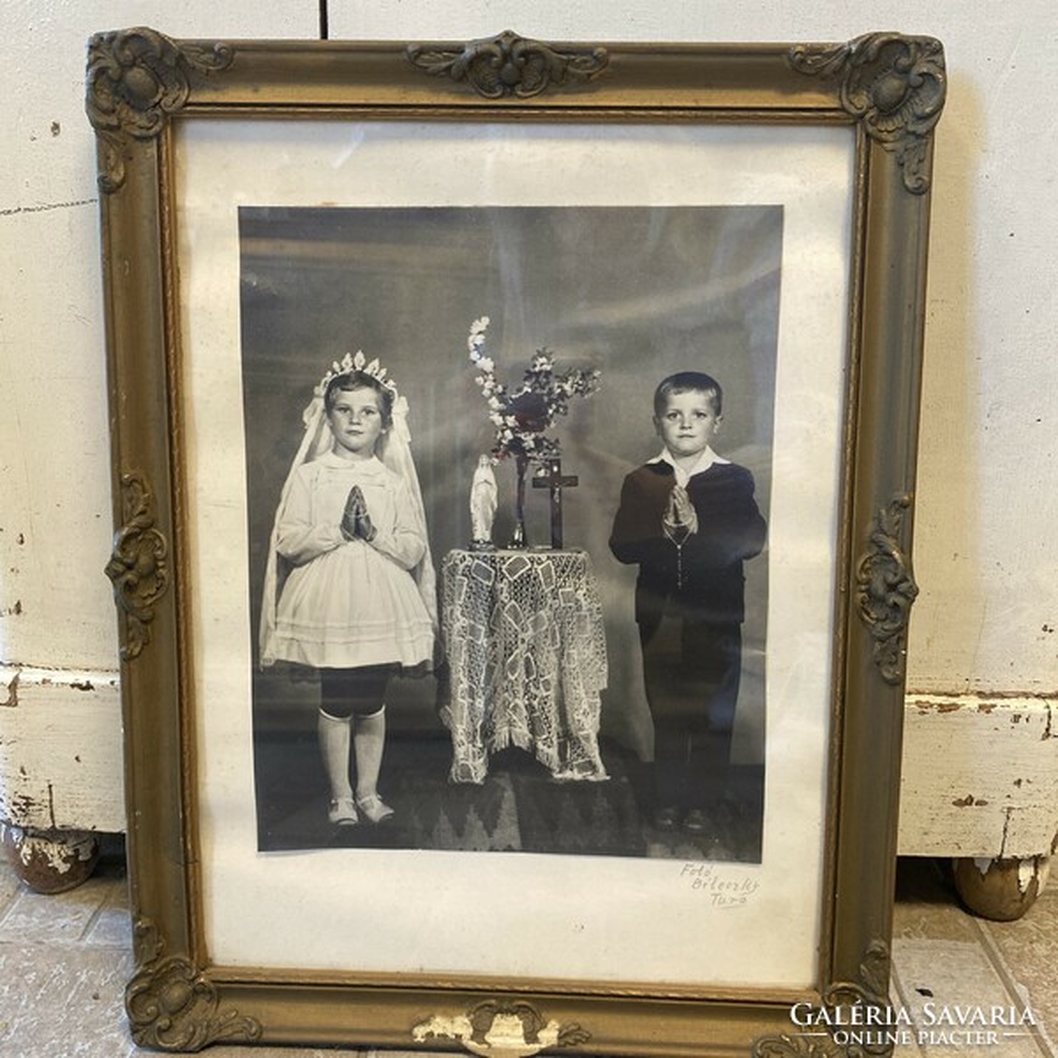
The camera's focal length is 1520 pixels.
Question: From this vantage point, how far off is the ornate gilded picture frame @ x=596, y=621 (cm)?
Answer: 72.9 centimetres.

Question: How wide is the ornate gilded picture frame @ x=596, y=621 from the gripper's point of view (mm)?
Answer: 373 millimetres.

